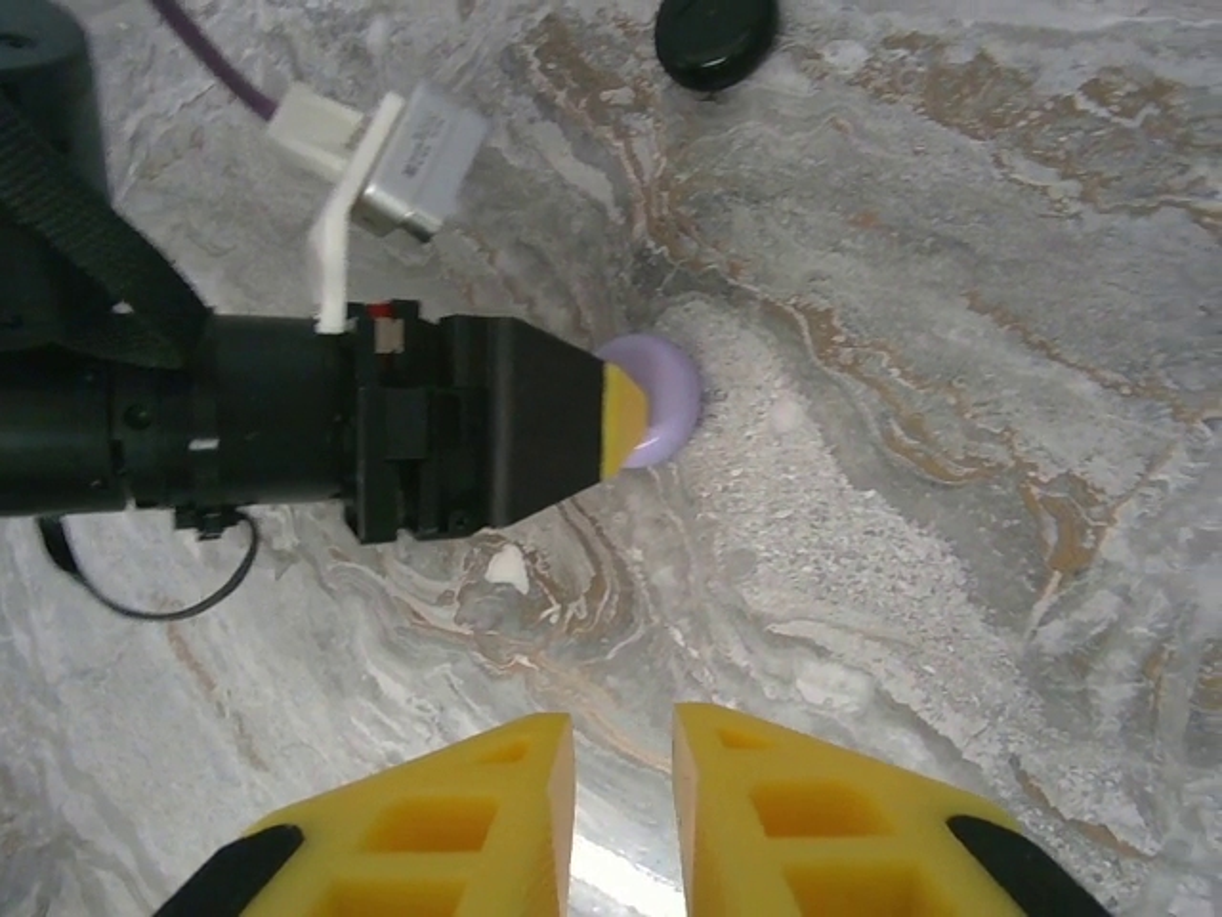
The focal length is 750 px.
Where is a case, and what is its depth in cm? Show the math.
Location: (663, 394)
Edge pixels: (643, 336), (668, 457)
Apparent size = √((668 − 643)² + (457 − 336)²) = 124 px
Real size ≈ 4.5 cm
Depth = focal length × real size ÷ apparent size = 750 × 4.5 ÷ 124 = 27.2 cm
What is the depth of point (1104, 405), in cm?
22.3
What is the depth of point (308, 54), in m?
0.41
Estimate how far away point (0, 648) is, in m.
0.46
